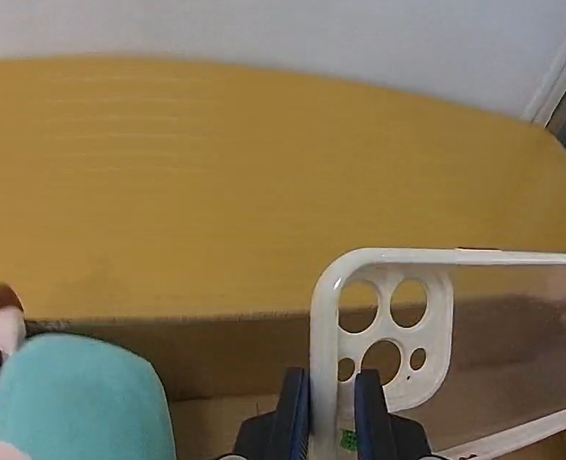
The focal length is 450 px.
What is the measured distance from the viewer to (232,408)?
26.7cm

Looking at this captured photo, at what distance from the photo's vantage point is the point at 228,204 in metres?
0.408

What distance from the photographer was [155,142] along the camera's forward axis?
449 mm

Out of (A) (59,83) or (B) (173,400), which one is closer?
(B) (173,400)

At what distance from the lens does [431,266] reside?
12.4 cm

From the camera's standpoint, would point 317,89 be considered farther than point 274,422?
Yes

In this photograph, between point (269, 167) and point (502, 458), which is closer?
point (502, 458)

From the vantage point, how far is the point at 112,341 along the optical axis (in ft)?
0.721

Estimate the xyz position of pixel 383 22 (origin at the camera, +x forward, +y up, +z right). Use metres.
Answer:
(0.600, 0.310, 0.141)

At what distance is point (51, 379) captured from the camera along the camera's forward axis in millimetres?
159

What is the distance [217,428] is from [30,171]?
0.300 m

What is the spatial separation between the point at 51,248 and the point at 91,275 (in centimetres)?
4.6

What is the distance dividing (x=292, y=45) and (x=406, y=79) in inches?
7.91

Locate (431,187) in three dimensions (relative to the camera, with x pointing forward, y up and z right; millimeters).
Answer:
(508, 51, 175)

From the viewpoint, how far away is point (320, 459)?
0.349 ft

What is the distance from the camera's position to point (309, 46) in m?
0.616

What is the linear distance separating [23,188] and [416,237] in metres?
0.387
